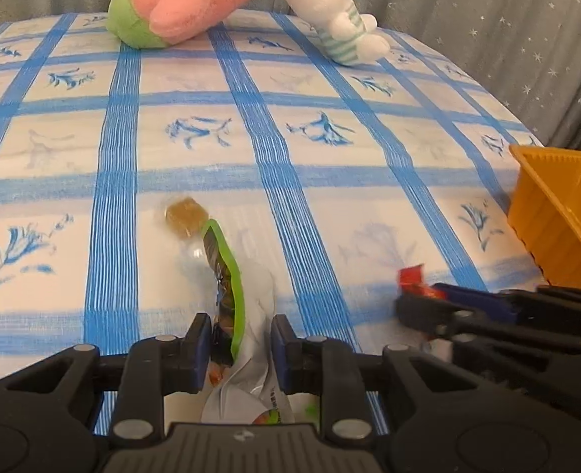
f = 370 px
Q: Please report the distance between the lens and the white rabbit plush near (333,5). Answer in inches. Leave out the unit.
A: 14.1
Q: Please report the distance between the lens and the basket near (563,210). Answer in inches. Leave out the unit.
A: 9.1
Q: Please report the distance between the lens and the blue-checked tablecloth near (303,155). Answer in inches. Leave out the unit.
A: 11.4
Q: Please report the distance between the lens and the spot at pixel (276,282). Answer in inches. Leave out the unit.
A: 8.3
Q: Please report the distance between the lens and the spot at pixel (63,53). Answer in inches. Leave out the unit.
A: 13.3
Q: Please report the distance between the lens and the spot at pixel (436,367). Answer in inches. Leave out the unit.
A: 3.4
